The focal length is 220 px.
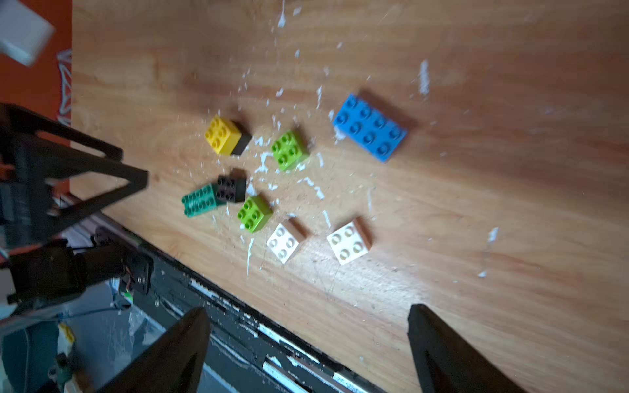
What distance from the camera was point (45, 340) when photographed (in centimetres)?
61.5

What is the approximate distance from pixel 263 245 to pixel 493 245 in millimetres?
241

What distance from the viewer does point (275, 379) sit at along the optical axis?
30.0 centimetres

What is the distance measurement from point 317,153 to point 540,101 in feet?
0.612

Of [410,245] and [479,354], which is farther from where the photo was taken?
[410,245]

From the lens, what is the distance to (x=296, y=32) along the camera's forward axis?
0.252 meters

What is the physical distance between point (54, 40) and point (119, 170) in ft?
1.989

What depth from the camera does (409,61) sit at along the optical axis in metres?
0.204

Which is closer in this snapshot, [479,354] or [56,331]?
[479,354]

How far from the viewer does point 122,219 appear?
444 mm

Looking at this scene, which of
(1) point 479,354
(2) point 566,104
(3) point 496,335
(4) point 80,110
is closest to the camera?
(1) point 479,354

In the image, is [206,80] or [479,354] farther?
[206,80]

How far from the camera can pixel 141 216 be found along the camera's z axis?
0.412 metres

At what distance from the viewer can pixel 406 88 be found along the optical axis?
0.207 meters

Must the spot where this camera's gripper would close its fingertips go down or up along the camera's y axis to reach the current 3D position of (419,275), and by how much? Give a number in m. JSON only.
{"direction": "down", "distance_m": 0.024}

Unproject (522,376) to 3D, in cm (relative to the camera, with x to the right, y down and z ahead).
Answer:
(17.8, 14.2, 18.2)

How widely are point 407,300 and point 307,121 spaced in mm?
204

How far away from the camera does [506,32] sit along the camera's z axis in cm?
17.3

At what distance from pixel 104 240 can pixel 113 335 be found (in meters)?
0.205

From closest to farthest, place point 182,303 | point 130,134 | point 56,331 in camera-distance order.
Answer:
point 182,303, point 130,134, point 56,331

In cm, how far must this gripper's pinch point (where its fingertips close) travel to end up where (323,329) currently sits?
19.4

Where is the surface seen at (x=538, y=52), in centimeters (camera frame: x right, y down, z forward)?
(17.4, -9.8, 16.6)

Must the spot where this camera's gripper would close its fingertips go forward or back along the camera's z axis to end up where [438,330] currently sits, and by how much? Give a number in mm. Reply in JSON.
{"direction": "back", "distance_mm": 18}

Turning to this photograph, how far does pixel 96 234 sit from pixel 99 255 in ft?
0.314

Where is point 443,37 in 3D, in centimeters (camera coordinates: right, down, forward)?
(11.8, -12.6, 19.2)

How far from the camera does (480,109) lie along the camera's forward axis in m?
0.183

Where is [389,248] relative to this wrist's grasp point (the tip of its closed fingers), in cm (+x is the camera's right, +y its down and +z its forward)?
(8.1, 0.3, 12.7)
